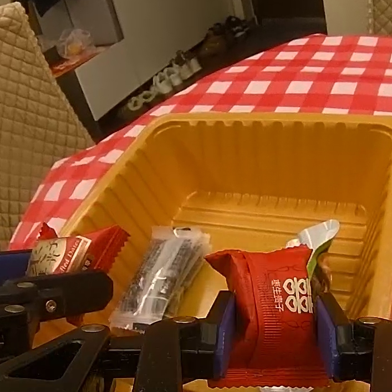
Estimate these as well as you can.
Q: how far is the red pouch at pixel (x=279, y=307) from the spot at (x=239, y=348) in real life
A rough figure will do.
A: about 2 cm
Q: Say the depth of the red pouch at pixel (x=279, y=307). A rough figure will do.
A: about 13 cm
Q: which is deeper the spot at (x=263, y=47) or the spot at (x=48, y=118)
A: the spot at (x=263, y=47)
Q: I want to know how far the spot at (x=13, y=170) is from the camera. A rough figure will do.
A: about 90 cm
